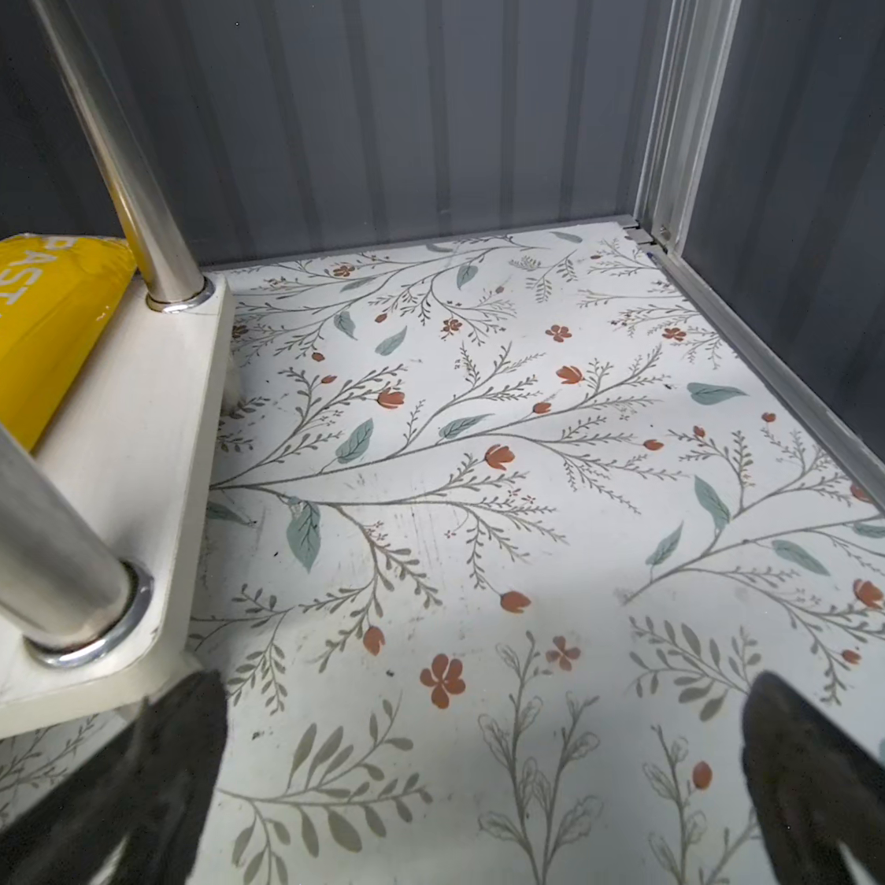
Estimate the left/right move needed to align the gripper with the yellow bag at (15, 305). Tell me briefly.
17.7cm to the left, more or less.
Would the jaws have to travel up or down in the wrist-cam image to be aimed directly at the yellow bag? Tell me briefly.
Nudge it up.
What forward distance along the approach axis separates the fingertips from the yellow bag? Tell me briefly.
About 13.7cm along the axis.
